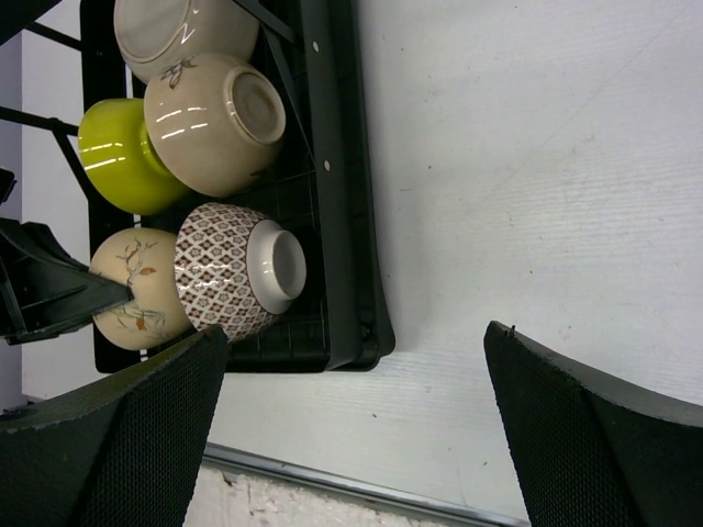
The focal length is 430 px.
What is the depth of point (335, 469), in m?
0.422
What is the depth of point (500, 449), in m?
0.348
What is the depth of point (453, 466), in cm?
36.6
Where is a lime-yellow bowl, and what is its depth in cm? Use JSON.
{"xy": [121, 161], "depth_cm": 37.5}
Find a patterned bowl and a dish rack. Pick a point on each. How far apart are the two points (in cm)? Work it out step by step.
Patterned bowl: pixel (240, 271), depth: about 30.6 cm
Dish rack: pixel (321, 60), depth: about 34.5 cm
Offset across the image: about 17.7 cm
Depth offset = 34.5 - 30.6 = 3.9 cm
Straight-line distance = sqrt(offset across the image^2 + depth offset^2) = sqrt(17.7^2 + 3.9^2) = 18.1 cm
